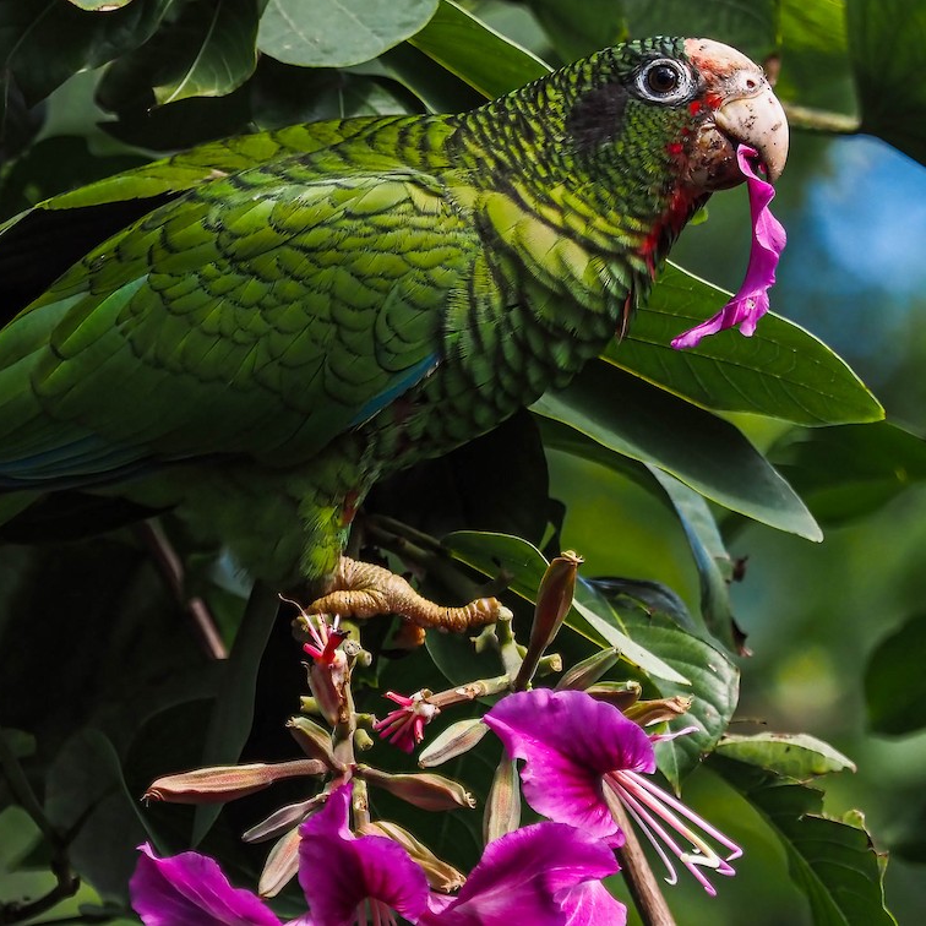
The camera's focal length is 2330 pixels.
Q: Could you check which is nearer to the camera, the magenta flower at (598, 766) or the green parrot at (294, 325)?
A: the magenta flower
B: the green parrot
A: A
